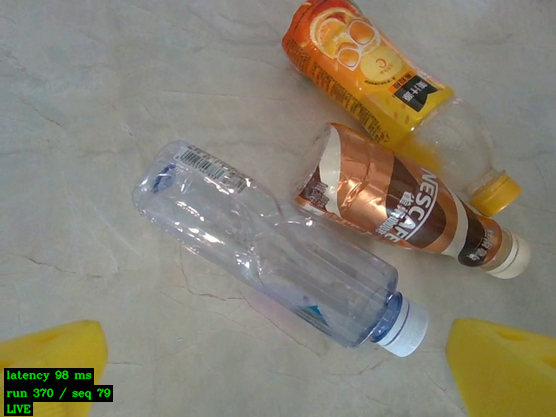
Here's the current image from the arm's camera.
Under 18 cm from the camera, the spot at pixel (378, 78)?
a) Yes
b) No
b
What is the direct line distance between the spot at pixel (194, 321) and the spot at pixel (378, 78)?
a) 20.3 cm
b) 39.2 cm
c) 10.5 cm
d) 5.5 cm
a
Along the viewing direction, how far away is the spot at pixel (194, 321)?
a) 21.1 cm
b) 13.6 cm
a
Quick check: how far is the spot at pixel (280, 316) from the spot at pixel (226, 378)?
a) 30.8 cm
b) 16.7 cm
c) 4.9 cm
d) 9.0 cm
c
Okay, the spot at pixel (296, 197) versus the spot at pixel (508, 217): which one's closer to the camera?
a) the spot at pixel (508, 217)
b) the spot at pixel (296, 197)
b
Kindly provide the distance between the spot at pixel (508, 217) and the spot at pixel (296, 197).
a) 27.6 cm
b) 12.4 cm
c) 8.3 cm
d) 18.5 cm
d
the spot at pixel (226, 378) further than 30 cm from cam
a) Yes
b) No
b
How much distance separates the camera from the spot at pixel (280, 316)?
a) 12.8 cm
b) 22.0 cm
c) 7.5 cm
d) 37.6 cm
b
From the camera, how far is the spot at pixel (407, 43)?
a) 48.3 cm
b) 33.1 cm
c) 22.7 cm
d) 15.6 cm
b
